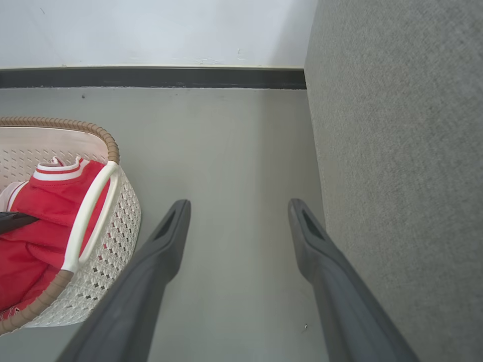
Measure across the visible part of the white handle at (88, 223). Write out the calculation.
True size ≈ 11.1 cm
Edge pixels: (67, 270), (116, 163)
Size in pixels = √((116 − 67)² + (270 − 163)²) = 118 px
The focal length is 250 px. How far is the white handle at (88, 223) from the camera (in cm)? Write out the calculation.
Distance from the camera = focal length × true size ÷ size in pixels = 250 × 11.1 ÷ 118 = 23.5 cm
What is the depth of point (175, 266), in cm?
8.8
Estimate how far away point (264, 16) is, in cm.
41.4
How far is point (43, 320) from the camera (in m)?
0.214
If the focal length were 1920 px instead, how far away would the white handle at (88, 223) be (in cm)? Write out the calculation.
Distance from the camera = focal length × true size ÷ size in pixels = 1920 × 11.1 ÷ 118 = 180.6 cm
